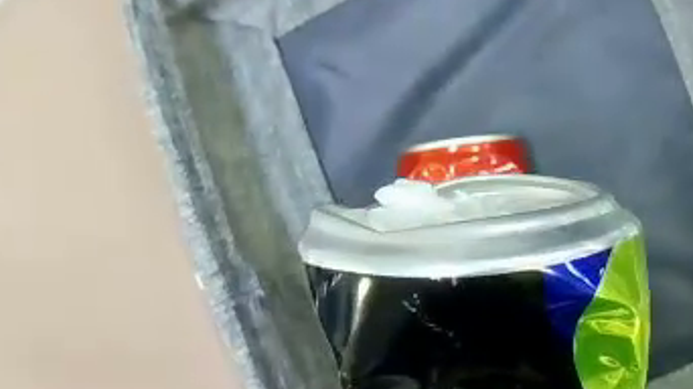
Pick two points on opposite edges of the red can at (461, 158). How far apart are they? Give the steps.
Real span ≈ 5.1 cm
Edges: (397, 166), (527, 151)
Span in pixels = √((527 − 397)² + (166 − 151)²) = 131 px
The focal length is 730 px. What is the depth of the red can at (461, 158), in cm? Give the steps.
Depth = focal length × real span ÷ span in pixels = 730 × 5.1 ÷ 131 = 28.4 cm
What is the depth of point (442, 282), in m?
0.105
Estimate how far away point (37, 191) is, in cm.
35.1
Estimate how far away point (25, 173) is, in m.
0.352
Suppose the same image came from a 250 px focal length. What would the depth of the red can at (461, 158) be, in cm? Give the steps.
Depth = focal length × real span ÷ span in pixels = 250 × 5.1 ÷ 131 = 9.7 cm
